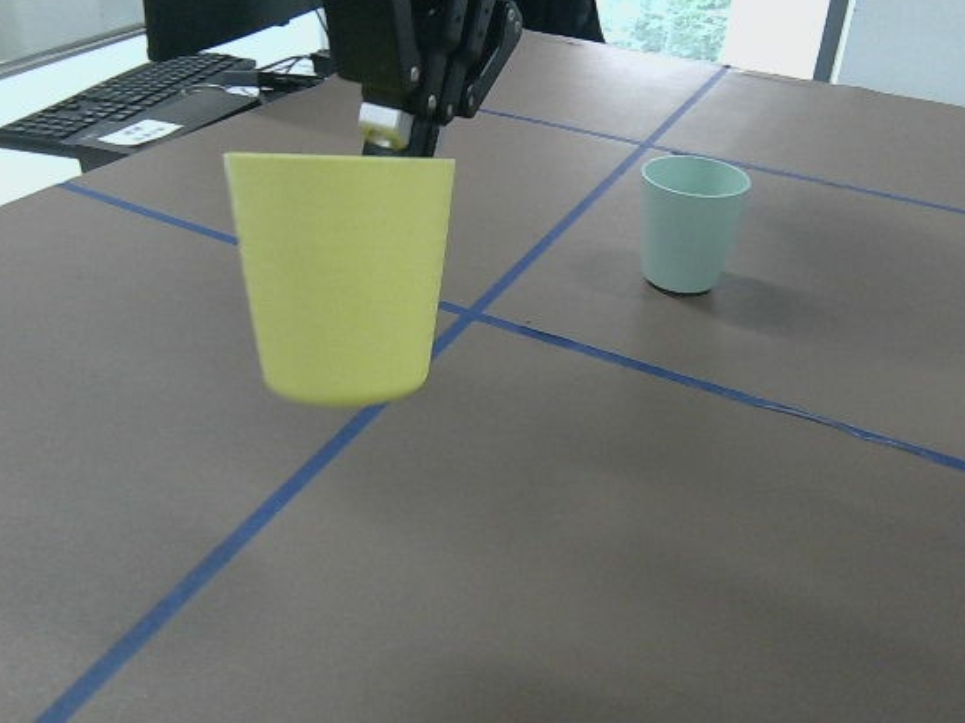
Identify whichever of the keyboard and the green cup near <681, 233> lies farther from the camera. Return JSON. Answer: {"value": "keyboard"}
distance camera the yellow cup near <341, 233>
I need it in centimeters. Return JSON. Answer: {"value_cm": 28.6}
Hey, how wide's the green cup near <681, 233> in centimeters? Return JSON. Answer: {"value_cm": 6.9}
